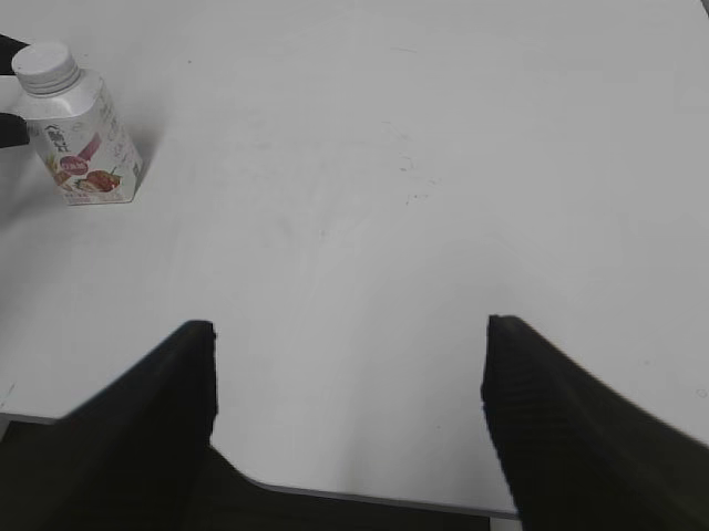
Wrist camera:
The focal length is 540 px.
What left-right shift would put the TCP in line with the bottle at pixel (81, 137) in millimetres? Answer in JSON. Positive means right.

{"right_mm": -184}

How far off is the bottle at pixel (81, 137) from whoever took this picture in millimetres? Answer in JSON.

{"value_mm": 383}

